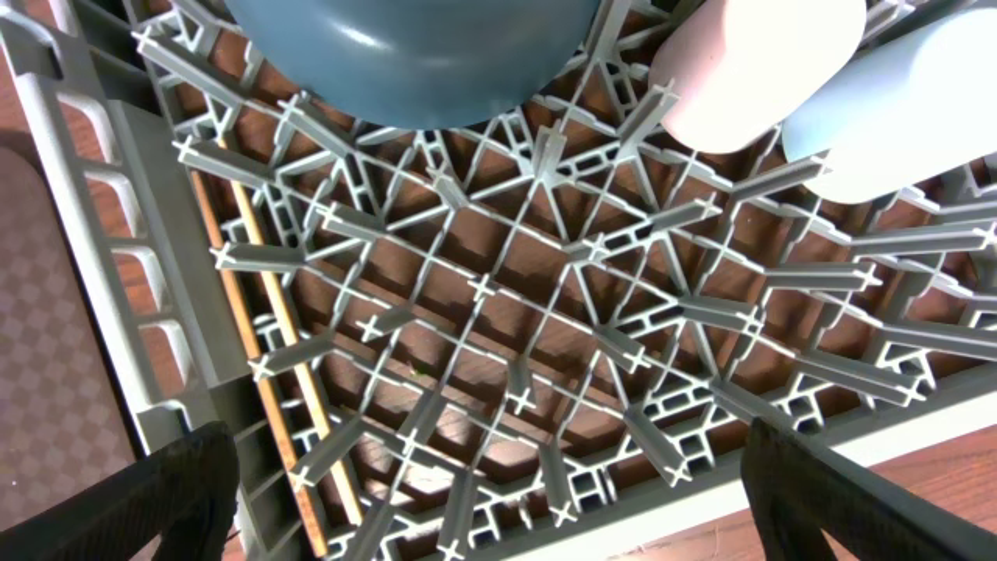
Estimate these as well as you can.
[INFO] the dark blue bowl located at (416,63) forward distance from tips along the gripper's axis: 170 mm
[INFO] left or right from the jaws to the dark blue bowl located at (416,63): left
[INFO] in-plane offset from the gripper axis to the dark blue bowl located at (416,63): left by 35 mm / up by 65 mm
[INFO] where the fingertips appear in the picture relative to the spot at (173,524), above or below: above
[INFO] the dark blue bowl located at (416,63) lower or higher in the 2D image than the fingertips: higher
